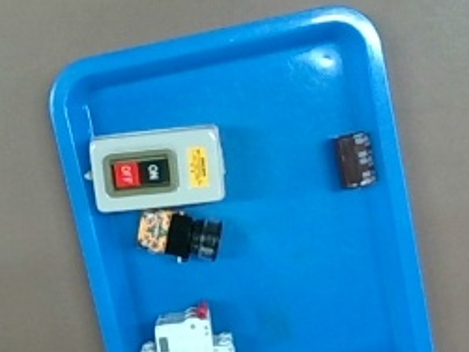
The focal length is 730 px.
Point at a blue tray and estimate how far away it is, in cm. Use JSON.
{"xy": [312, 283], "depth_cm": 61.7}
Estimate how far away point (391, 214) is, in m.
0.58
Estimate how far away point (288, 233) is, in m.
0.61
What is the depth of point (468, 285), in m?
0.62
